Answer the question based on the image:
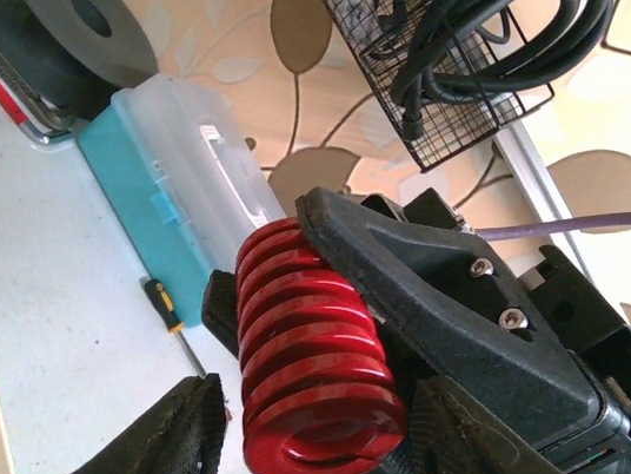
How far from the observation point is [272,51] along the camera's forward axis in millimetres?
577

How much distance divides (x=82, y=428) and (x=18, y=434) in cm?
5.1

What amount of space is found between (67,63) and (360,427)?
1.774ft

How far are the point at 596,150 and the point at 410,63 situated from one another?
25.8cm

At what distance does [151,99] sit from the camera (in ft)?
1.567

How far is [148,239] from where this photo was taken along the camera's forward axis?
1.625ft

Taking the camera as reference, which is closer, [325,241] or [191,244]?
[325,241]

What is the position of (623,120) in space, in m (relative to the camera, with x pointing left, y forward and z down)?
(-0.331, 0.486, -0.125)

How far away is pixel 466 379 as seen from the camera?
10.4 centimetres

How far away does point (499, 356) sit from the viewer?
0.331 feet

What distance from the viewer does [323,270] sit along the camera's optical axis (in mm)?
101

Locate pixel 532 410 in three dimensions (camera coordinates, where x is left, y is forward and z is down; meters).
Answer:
(-0.050, 0.105, 0.040)

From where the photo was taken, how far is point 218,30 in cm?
59.0

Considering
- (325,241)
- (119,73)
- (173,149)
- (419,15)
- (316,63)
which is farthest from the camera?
(316,63)

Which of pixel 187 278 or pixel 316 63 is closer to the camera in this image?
pixel 187 278

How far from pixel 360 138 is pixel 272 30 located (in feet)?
0.574

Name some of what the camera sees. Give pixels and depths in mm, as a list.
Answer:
- large spring (313, 354): 84 mm

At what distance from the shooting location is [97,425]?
36.6 cm
